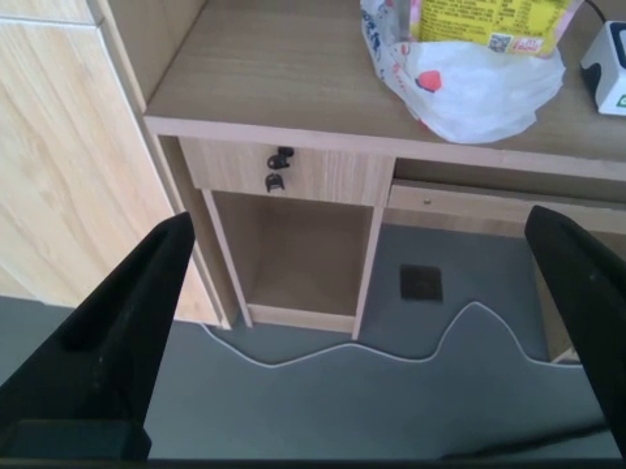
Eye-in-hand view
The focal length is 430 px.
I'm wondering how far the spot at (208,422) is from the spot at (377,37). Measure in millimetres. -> 854 mm
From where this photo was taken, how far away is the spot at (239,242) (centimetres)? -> 85.9 cm
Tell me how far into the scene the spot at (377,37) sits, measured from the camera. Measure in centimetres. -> 53.4 cm
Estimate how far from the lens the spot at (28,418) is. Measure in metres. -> 0.068 m
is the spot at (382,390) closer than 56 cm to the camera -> No
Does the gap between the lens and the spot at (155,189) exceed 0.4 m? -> Yes
